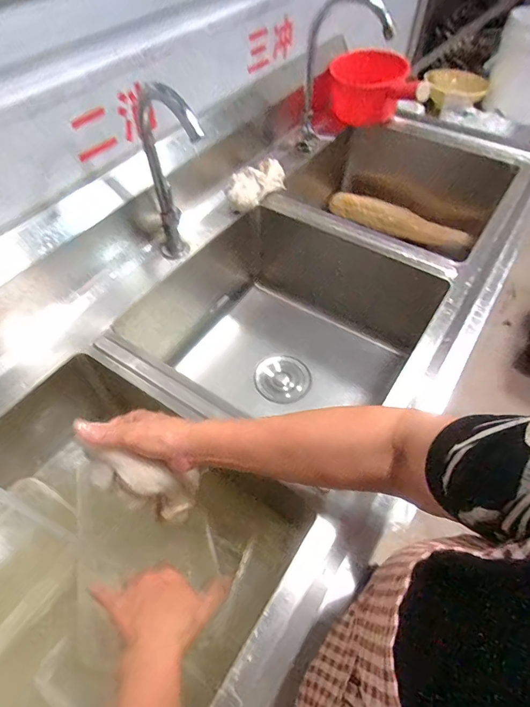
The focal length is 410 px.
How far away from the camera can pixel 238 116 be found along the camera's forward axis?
0.836m

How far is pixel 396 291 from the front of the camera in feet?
2.539

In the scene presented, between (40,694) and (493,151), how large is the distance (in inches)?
51.02

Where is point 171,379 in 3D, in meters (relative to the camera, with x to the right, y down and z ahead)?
(-0.128, 0.036, 0.561)

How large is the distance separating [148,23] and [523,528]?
77.3cm

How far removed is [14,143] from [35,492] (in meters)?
0.490

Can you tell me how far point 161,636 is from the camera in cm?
37.0

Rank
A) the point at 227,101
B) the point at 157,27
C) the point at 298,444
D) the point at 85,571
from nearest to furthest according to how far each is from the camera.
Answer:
the point at 298,444, the point at 85,571, the point at 157,27, the point at 227,101

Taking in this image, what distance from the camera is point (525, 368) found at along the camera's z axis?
1.505m

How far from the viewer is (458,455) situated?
0.283 meters

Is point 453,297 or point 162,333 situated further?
point 162,333

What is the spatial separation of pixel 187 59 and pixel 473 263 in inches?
23.13

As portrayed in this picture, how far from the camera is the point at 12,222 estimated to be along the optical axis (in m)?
0.557

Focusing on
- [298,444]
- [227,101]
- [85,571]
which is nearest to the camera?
[298,444]

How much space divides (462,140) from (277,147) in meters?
0.450

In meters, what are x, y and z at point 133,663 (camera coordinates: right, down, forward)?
(-0.111, 0.263, 0.347)

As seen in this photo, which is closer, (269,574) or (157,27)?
(269,574)

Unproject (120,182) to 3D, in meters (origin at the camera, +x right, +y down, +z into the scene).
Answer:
(-0.224, -0.266, 0.637)

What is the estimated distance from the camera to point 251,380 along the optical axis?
0.802 meters

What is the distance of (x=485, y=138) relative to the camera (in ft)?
3.192

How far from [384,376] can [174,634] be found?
0.624 m

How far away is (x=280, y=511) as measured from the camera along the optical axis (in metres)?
0.581

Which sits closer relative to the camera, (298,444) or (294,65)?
(298,444)
